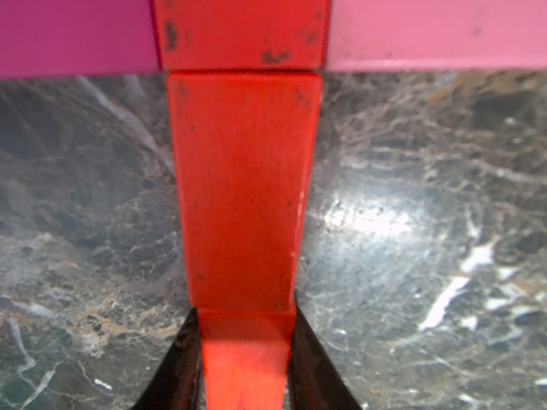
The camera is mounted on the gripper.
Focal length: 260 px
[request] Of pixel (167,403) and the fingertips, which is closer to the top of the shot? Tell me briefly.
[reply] The fingertips are closer to the top edge than pixel (167,403).
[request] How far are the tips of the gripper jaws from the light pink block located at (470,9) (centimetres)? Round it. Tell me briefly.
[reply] My estimate: 10 centimeters.
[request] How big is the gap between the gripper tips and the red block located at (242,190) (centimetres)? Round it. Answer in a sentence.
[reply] The gap is 6 centimeters.
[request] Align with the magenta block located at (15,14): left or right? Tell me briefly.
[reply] Left, judging by the image.
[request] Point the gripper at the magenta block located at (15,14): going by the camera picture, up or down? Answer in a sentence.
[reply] Shift up, then it points at the magenta block located at (15,14).
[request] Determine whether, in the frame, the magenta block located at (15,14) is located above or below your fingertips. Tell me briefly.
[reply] In the frame, the magenta block located at (15,14) is above the fingertips.
